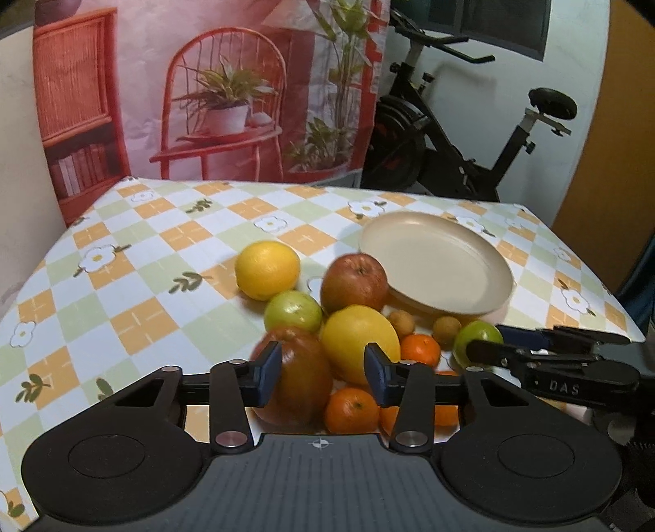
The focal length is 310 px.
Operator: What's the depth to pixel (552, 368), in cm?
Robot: Somewhere near 14.6 cm.
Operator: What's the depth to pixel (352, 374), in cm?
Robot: Somewhere near 20.8 cm.
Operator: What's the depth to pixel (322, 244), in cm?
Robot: Somewhere near 37.6 cm.
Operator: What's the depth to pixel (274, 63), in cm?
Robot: Somewhere near 77.1 cm.
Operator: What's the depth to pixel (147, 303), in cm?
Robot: Somewhere near 27.1 cm.
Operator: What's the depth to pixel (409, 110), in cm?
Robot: Somewhere near 117.4 cm.
